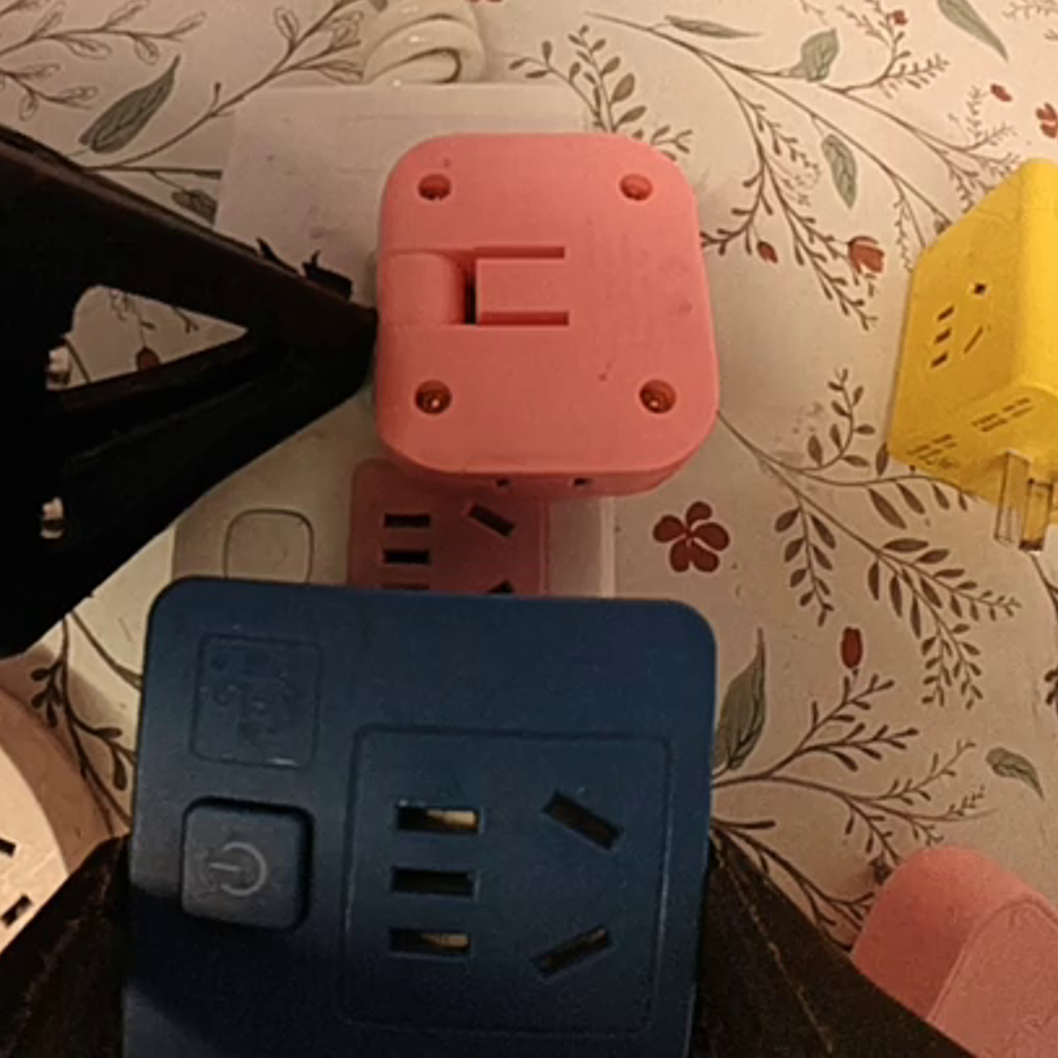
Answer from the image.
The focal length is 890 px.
Q1. If the photo were cut along a vertical line running between the pink adapter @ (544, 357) and the yellow plug cube @ (1048, 388), which piece would hold the yellow plug cube @ (1048, 388), the left or right one?
A1. right

Q2. Someone meant to say 'the right one' of the pink adapter and the yellow plug cube @ (1048, 388), as the camera sees them, but said 'the left one' by mistake. Which did they intend, the pink adapter or the yellow plug cube @ (1048, 388)?
A2. the yellow plug cube

